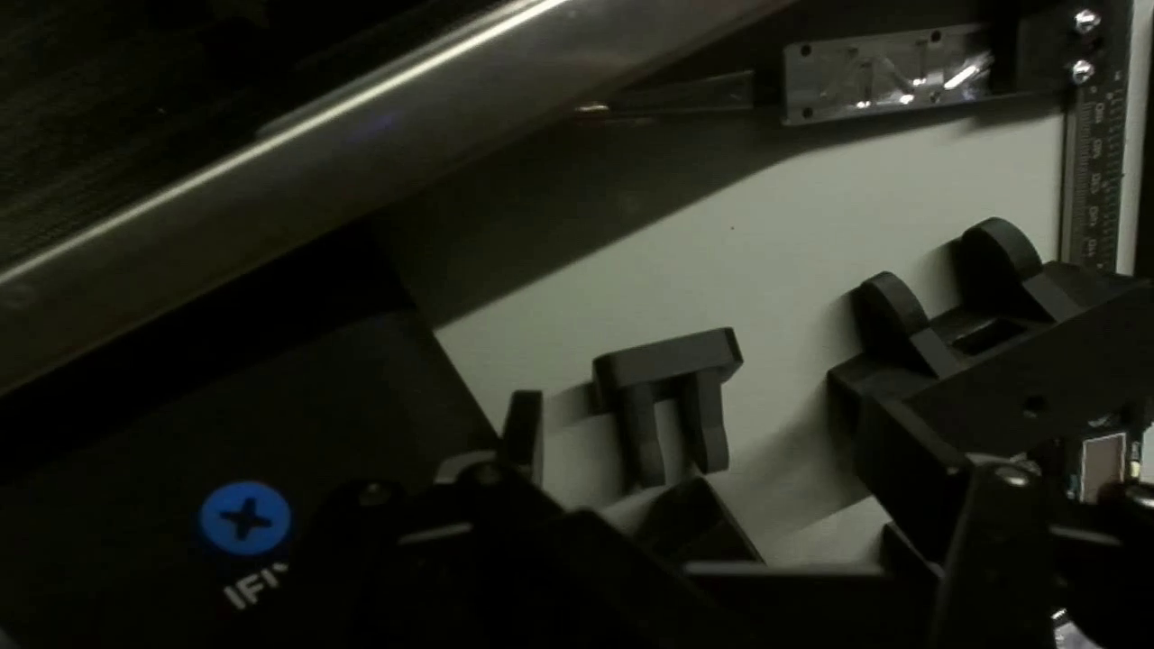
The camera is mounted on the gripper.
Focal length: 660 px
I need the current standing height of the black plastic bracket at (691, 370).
1 inch
